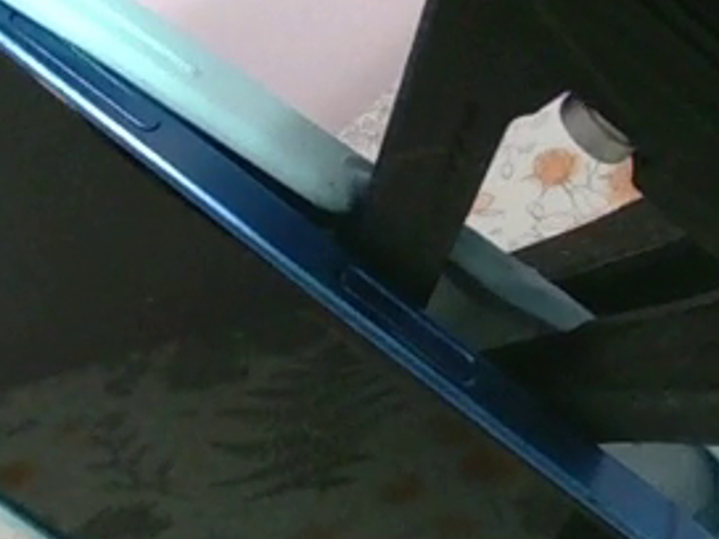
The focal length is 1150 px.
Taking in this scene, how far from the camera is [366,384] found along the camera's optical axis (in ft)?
0.397

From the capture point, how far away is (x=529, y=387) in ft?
0.414

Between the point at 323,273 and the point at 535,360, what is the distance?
26 mm

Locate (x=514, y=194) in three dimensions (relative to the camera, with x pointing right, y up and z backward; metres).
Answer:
(0.063, 0.032, -0.473)

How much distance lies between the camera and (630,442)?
0.424 ft

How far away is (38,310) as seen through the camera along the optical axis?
0.127 metres

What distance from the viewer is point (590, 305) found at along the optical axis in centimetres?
13.6

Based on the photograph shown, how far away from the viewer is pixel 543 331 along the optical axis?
0.130 meters

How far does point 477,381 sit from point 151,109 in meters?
0.044

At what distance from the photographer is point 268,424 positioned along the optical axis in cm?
12.8

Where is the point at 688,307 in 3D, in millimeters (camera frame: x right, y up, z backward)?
(33, -4, -118)

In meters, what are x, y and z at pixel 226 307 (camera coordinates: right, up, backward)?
(-0.014, -0.004, -0.119)

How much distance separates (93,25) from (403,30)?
1.501 ft

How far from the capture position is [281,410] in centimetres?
12.6

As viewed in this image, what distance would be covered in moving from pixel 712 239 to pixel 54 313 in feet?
0.230

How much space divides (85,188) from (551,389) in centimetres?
5.3

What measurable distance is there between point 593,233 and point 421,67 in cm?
5.4

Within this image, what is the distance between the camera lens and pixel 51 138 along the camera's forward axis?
4.41 inches
